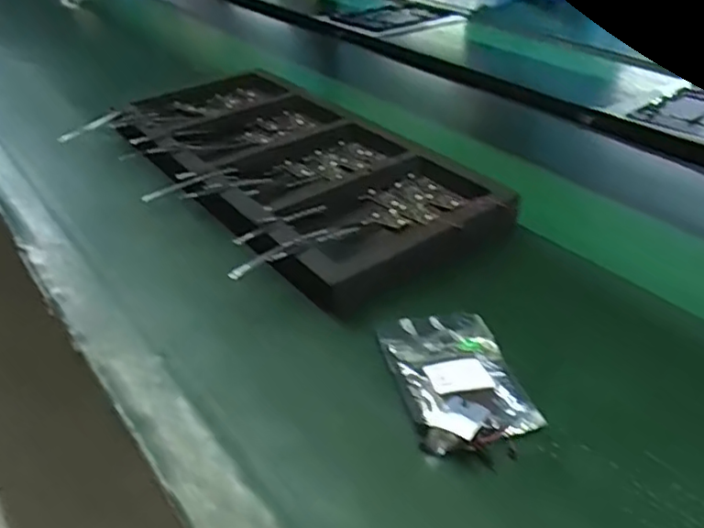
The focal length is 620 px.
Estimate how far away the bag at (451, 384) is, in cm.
42.7
